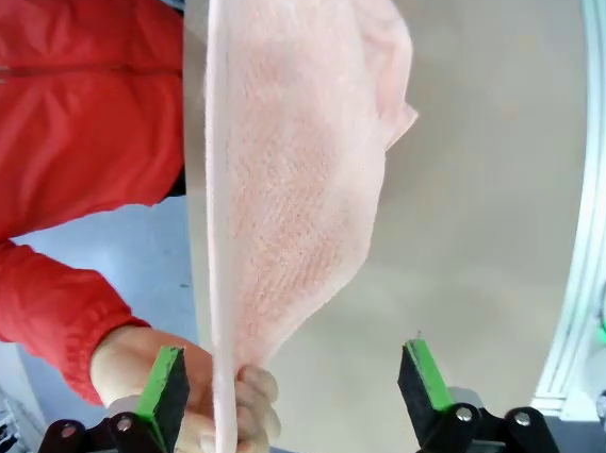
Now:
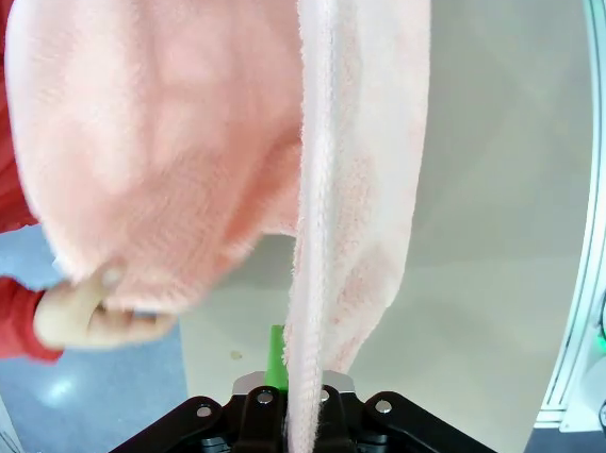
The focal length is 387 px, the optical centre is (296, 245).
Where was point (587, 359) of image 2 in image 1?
[587, 350]
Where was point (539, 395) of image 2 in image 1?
[532, 381]
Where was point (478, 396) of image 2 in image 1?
[472, 379]
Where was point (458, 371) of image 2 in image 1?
[452, 355]
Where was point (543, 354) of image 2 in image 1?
[536, 342]
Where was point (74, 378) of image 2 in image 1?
hidden
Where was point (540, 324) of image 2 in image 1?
[532, 313]
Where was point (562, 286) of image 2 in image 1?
[554, 276]
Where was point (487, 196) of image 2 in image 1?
[479, 187]
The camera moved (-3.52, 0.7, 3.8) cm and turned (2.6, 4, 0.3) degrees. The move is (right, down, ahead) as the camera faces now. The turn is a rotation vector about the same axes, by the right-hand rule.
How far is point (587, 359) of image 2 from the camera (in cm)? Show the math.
Same point in image 1: (587, 350)
Lens distortion: too large to triangulate
Depth by eye: about 57.2 cm
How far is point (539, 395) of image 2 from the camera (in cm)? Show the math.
Same point in image 1: (532, 381)
Lens distortion: too large to triangulate
Depth by eye: about 47.8 cm
